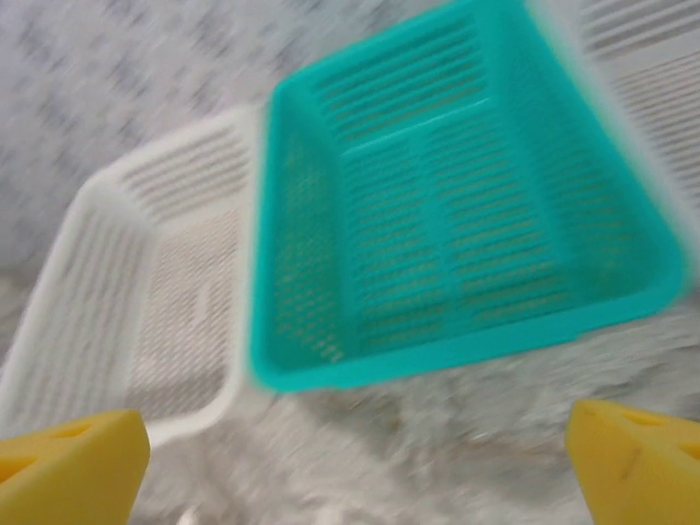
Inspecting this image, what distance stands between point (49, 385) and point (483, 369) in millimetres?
399

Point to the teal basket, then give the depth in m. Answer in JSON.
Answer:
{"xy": [459, 219], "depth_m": 0.401}

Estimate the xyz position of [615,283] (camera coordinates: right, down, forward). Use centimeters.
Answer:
(16.8, 1.3, 27.0)

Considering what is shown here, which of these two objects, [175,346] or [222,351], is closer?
[222,351]

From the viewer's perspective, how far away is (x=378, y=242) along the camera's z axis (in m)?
0.42

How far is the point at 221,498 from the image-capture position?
355 mm

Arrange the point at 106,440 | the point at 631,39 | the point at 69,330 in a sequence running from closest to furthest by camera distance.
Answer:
the point at 106,440, the point at 631,39, the point at 69,330

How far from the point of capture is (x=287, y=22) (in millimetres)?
448

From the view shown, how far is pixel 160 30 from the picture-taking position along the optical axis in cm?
44.6

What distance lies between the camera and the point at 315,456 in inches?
13.46

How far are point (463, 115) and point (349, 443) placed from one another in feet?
1.16

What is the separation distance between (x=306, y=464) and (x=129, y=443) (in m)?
0.28

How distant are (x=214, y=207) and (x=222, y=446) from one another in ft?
0.97

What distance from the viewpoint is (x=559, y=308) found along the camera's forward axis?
32.2cm

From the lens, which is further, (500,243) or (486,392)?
(500,243)

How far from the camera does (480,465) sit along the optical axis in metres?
0.29

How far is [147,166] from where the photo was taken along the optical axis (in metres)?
0.51

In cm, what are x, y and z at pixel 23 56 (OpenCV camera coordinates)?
(-35.6, -22.5, 46.0)
